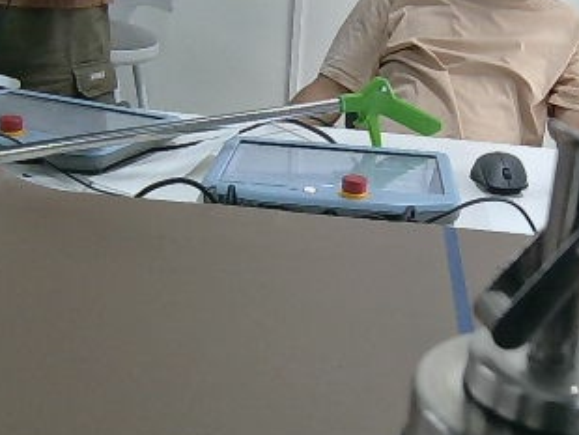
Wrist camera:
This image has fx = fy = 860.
Out of the spot at pixel (12,312) and the spot at pixel (322,178), the one further from the camera is the spot at pixel (322,178).
Out of the spot at pixel (329,198) and the spot at pixel (529,109), the one further from the camera is the spot at pixel (529,109).
The estimated distance from the spot at pixel (467,111) to the spot at pixel (322,178) is 72cm.
In camera coordinates, the spot at pixel (467,111) has a depth of 166cm.
The distance from the camera to the spot at pixel (563,92) is 171cm.
